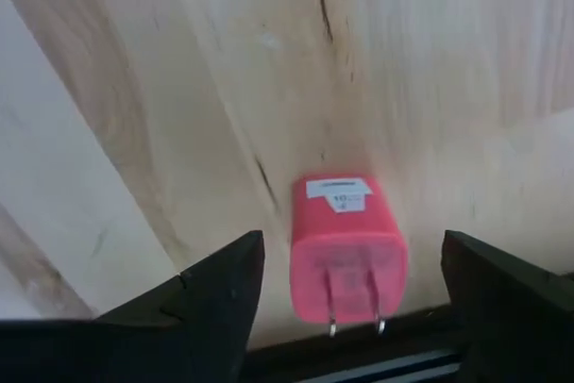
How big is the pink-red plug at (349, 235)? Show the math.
True span ≈ 5.3 cm
Endpoints: (349, 172), (349, 323)
Apparent span = 323 − 172 = 151 px
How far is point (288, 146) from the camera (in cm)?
12.6
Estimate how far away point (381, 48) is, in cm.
11.2
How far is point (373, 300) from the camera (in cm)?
10.2
